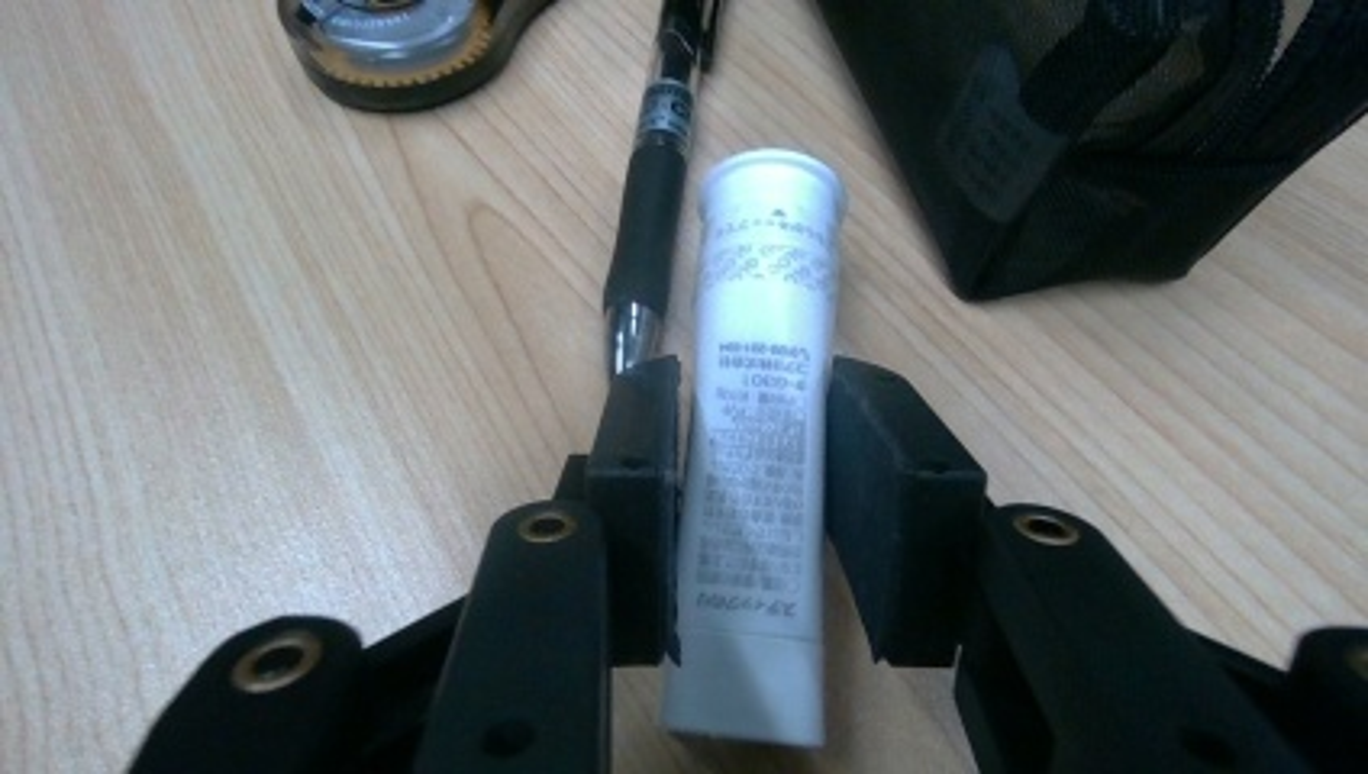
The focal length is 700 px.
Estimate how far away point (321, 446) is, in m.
0.117
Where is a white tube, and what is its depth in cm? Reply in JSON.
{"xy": [743, 685], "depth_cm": 7.9}
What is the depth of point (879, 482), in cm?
7.7
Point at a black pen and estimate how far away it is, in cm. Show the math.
Pixel: (656, 169)
Opposite edges: (626, 181), (680, 191)
Apparent size = sqrt((680 - 626)^2 + (191 - 181)^2) = 55 px
True size ≈ 1.1 cm
Distance from the camera = focal length * true size / apparent size = 700 * 1.1 / 55 = 14.0 cm
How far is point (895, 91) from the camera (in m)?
0.136
